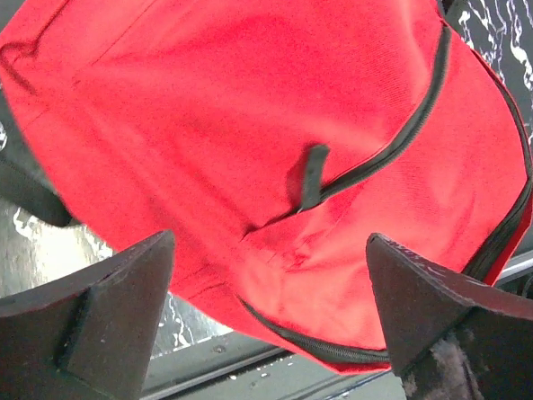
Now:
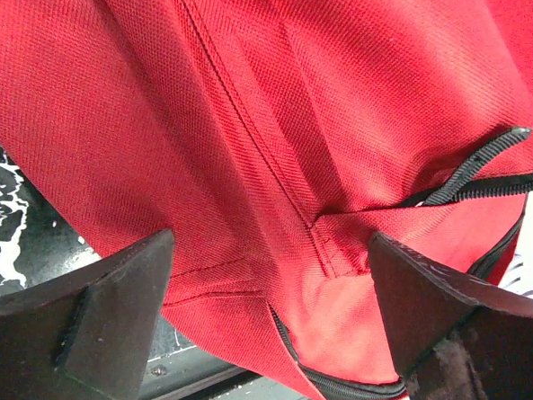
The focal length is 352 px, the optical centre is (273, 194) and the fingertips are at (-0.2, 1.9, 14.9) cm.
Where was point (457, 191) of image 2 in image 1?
[320, 193]
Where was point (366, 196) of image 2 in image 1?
[265, 214]
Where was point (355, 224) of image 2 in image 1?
[274, 233]
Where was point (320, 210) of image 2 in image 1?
[245, 227]
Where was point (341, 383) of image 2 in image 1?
[342, 348]
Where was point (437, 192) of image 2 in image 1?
[304, 200]
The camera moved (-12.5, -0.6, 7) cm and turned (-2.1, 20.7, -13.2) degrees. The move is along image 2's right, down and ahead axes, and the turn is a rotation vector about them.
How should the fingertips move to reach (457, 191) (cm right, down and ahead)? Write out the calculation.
Same point in image 1: (320, 193)
Lens distortion: small
Without the rotation = (320, 193) rotated by (2.1, -20.7, 13.2) degrees = (193, 176)
Parallax in x = 193 - 457 = -264 px
Pixels from centre = 193 - 273 = -80 px
Depth = (focal length × move right - pixels from centre × move ahead) / parallax = (352 × (-12.5) - (-80) × 7) / (-264) = (-4400 - (-560)) / (-264) = -3840 / (-264) = 14.5 cm
Right of the camera = (x - centre x) × depth / focal length = (457 - 273) × 14.5 / 352 = 7.6 cm
Down from the camera = (y - centre y) × depth / focal length = (191 - 194) × 14.5 / 352 = -0.1 cm
From the fingertips = (right, down, depth) - fingertips = (7.6, -0.1, 14.5) - (-0.2, 1.9, 14.9) = (7.8, -2.0, -0.4) cm
Would closing now pinch that exact spot? no
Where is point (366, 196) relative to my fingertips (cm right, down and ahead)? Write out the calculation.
Same point in image 1: (265, 214)
Lens distortion: small
Without the rotation = (265, 214) rotated by (2.1, -20.7, 13.2) degrees = (129, 184)
Parallax in x = 129 - 366 = -237 px
Pixels from centre = 129 - 273 = -144 px
Depth = (focal length × move right - pixels from centre × move ahead) / parallax = (352 × (-12.5) - (-144) × 7) / (-237) = (-4400 - (-1008)) / (-237) = -3392 / (-237) = 14.3 cm
Right of the camera = (x - centre x) × depth / focal length = (366 - 273) × 14.3 / 352 = 3.8 cm
Down from the camera = (y - centre y) × depth / focal length = (196 - 194) × 14.3 / 352 = 0.1 cm
From the fingertips = (right, down, depth) - fingertips = (3.8, 0.1, 14.3) - (-0.2, 1.9, 14.9) = (4.0, -1.8, -0.6) cm
Would closing now pinch that exact spot? maybe
